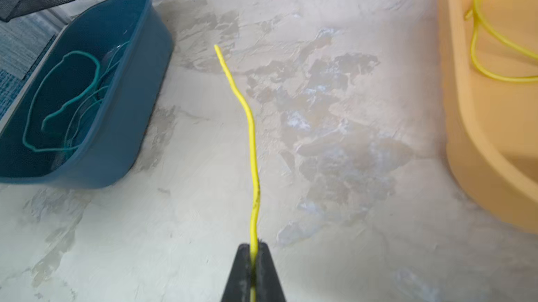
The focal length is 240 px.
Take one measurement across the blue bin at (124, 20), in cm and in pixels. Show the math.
Real size ≈ 20.4 cm
Opposite edges: (45, 184), (151, 6)
Size in the image = sqrt((151 - 45)^2 + (184 - 6)^2) = 207 px
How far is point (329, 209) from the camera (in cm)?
17.3
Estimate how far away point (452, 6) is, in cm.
13.4
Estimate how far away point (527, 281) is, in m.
0.124
